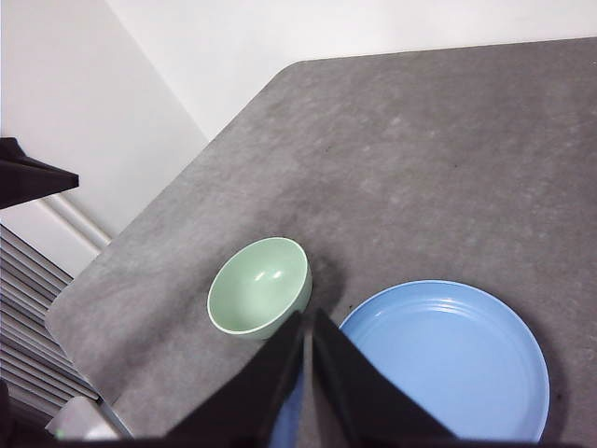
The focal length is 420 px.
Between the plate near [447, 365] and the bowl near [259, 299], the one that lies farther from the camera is the bowl.
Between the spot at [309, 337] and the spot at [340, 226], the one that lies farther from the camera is the spot at [340, 226].
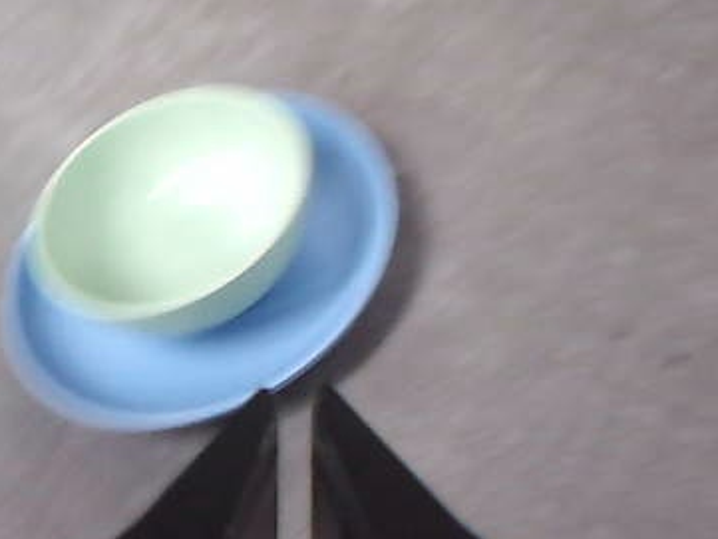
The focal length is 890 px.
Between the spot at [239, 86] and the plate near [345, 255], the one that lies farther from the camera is the spot at [239, 86].
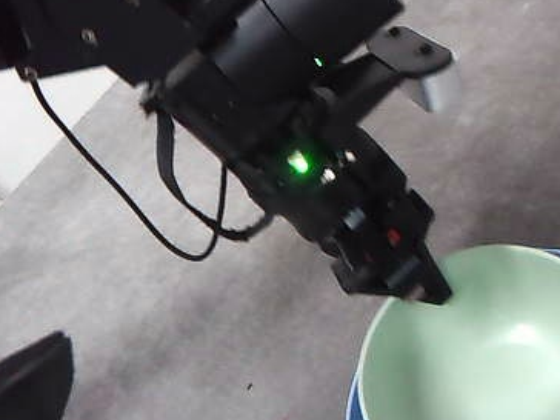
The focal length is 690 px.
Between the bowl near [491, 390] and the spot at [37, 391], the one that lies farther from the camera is the bowl near [491, 390].
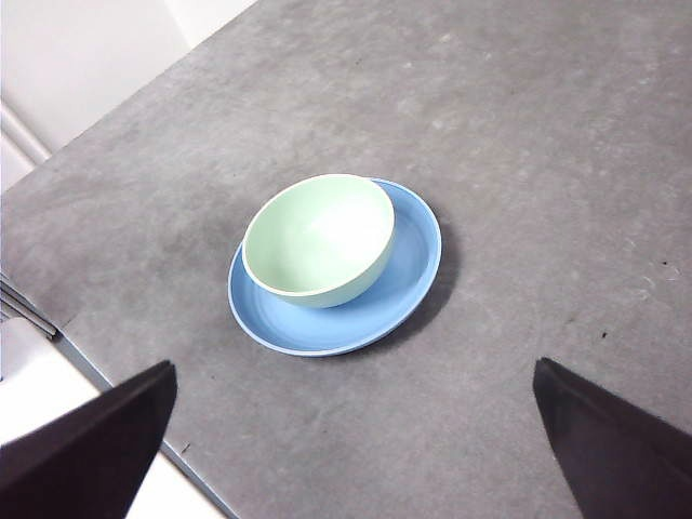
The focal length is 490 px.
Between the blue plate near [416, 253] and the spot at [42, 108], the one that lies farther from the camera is the spot at [42, 108].
